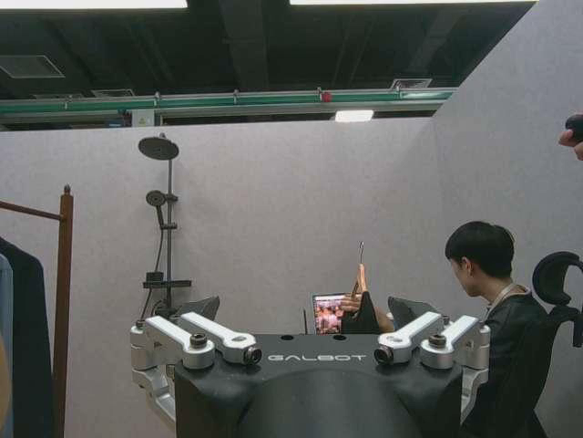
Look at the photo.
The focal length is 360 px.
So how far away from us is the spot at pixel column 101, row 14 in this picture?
145.7 inches
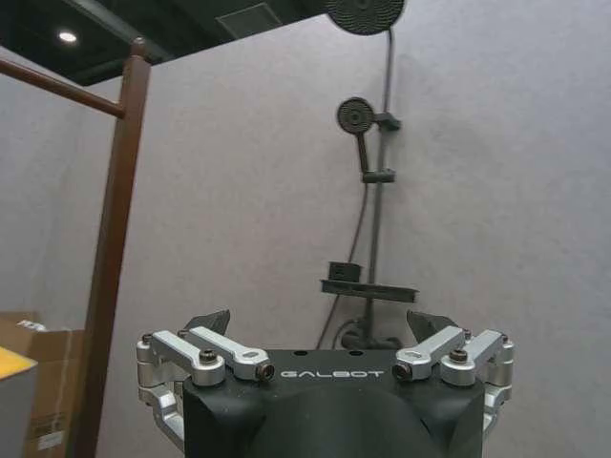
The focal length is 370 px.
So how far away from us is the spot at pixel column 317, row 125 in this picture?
56.5 inches
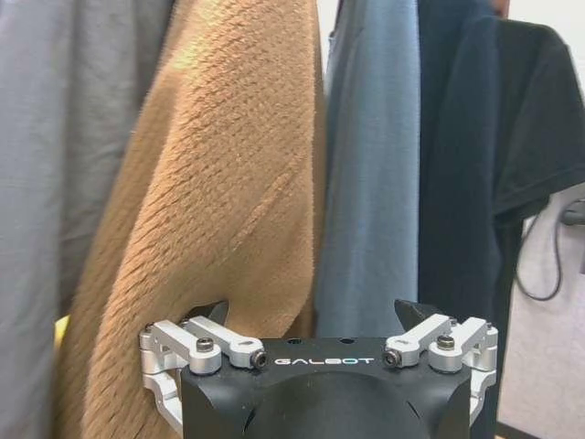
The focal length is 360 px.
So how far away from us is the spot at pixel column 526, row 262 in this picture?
50.0 inches
